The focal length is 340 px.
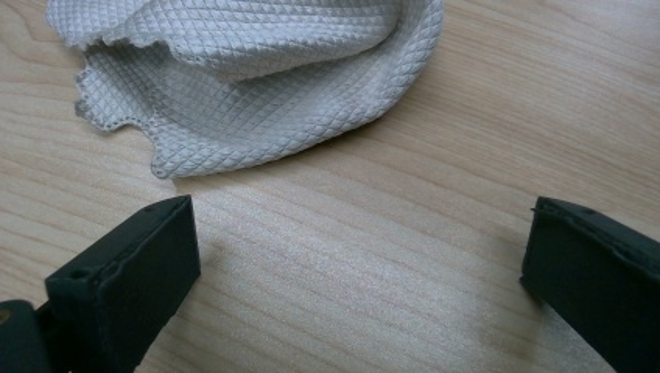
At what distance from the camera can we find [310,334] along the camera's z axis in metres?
0.090

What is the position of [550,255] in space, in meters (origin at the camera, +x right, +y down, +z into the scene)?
(0.051, 0.016, 0.077)

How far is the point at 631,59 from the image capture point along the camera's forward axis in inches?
5.19

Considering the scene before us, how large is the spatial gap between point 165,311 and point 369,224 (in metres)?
0.059

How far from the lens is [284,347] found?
0.291ft

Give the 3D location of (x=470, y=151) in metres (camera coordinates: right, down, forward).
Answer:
(0.049, -0.012, 0.115)

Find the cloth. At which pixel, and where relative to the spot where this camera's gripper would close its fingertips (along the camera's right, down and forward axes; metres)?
[249, 70], offset (-0.032, -0.042, -0.014)

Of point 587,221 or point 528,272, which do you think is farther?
point 528,272

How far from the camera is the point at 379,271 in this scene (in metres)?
0.097

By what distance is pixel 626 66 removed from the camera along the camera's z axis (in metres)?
0.131

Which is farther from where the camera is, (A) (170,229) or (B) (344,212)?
(B) (344,212)

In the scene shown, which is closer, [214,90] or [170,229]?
[170,229]

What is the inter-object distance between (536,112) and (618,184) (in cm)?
3.5

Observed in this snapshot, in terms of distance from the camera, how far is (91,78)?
0.391 feet

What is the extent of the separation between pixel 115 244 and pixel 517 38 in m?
0.157

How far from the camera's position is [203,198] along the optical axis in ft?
0.352

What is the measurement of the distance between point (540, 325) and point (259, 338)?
75 mm

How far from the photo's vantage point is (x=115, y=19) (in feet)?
0.385
